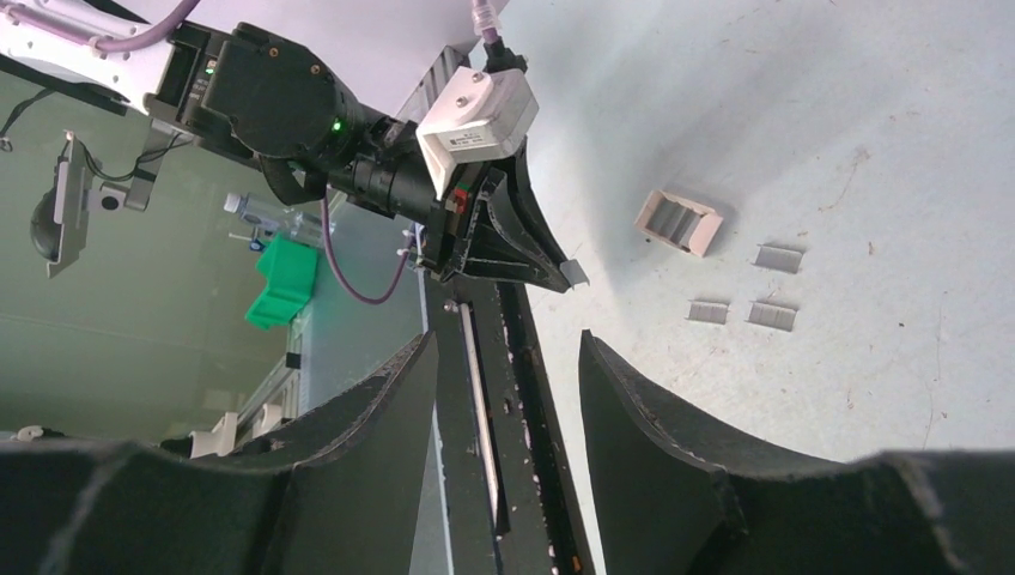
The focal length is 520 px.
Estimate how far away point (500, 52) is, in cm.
25.7
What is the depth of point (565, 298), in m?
0.443
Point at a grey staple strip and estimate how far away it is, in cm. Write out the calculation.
Pixel: (770, 316)
Edges: (749, 311), (793, 321)
Size in the image = sqrt((793 - 749)^2 + (321 - 311)^2) = 45 px
Physical size ≈ 2.5 cm
Distance = focal length * physical size / size in the image = 520 * 2.5 / 45 = 28.9 cm
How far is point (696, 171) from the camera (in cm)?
37.4
